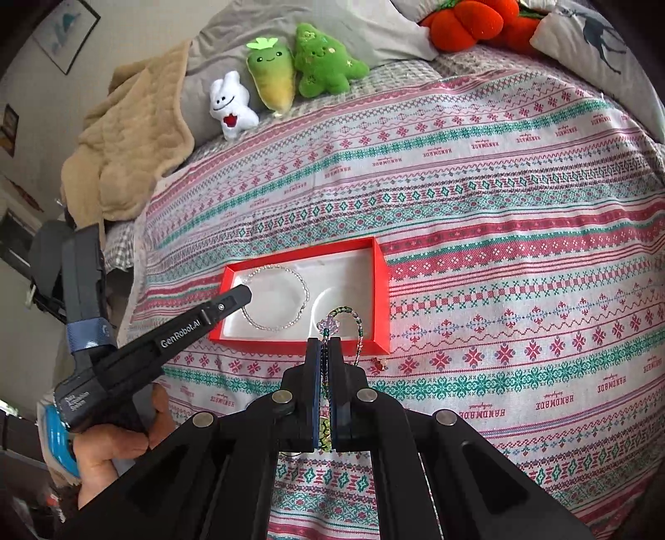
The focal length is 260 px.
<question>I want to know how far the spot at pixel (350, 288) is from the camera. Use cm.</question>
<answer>23.3 cm.</answer>
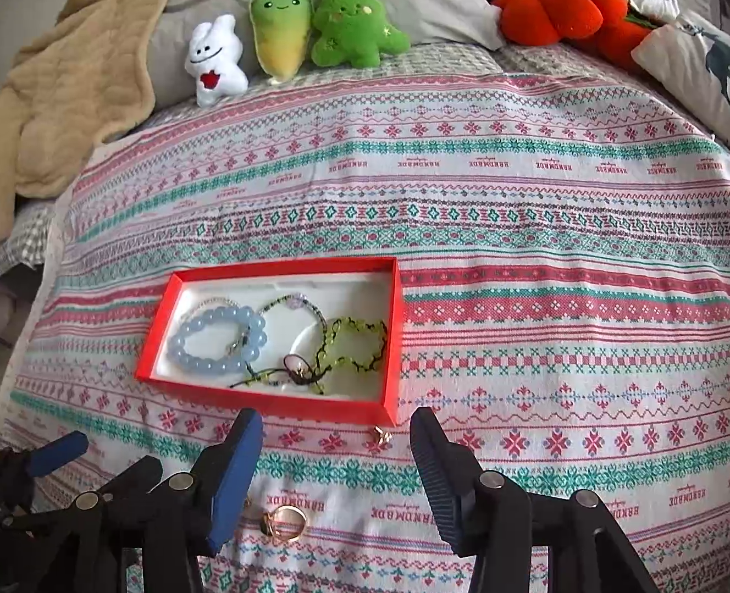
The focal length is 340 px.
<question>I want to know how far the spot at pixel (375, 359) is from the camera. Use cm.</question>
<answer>18.6 cm.</answer>
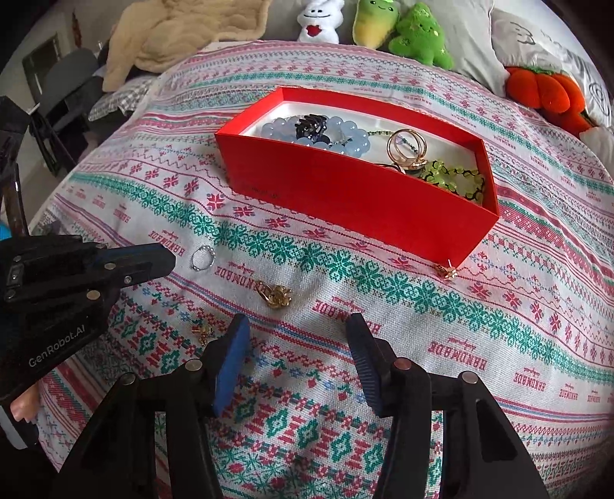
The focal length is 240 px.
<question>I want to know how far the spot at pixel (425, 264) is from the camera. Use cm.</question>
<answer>13.9 cm.</answer>
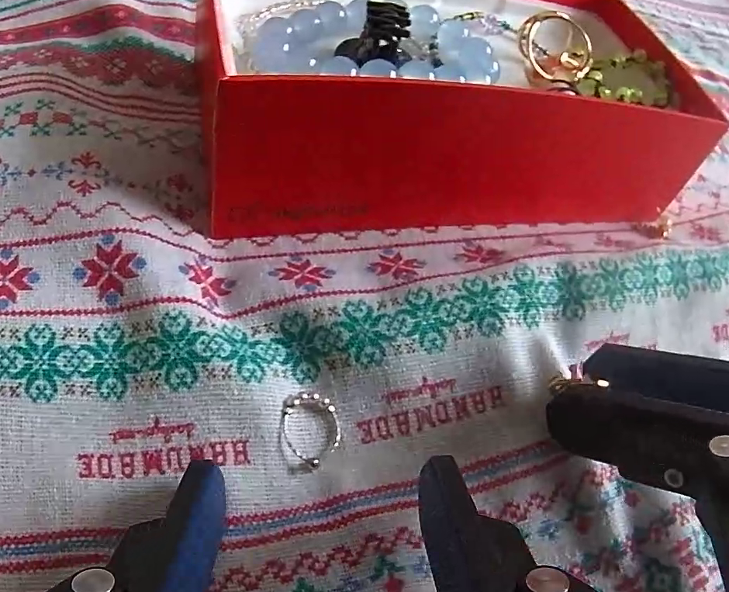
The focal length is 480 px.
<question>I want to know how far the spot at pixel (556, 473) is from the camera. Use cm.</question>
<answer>14.3 cm.</answer>
